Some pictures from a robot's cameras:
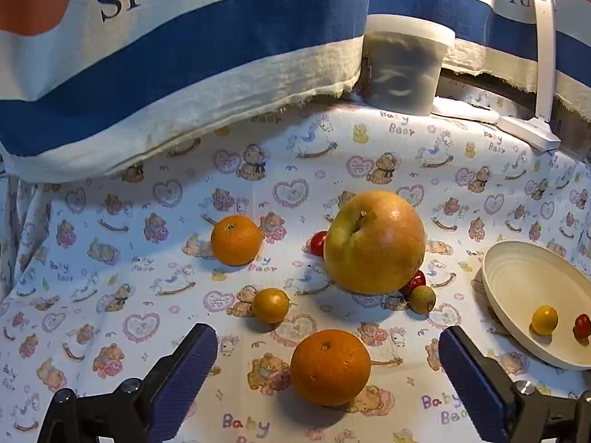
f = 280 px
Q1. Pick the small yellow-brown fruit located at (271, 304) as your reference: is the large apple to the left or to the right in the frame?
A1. right

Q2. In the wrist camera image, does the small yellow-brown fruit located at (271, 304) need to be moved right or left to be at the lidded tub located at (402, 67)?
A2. right

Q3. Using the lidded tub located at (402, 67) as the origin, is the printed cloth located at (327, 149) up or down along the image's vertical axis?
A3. down

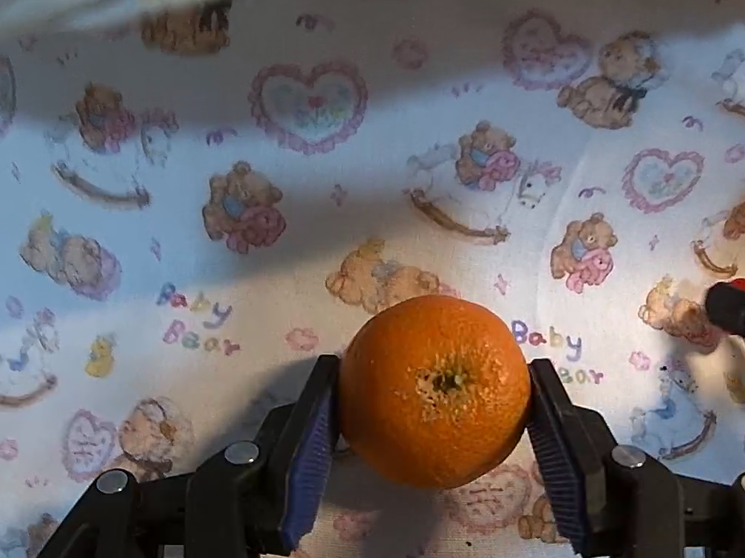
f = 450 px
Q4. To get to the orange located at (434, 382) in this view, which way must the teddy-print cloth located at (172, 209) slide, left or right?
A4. right

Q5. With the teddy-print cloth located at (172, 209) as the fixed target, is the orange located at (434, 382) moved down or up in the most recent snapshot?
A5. up

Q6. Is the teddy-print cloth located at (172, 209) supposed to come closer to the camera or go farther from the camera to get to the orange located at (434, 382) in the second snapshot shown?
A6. closer

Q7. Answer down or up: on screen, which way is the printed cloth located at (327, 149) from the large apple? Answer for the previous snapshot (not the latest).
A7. up

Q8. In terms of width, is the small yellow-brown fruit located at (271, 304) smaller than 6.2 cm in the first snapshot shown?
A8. yes

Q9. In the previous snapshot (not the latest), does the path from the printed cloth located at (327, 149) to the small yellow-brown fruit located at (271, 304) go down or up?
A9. down

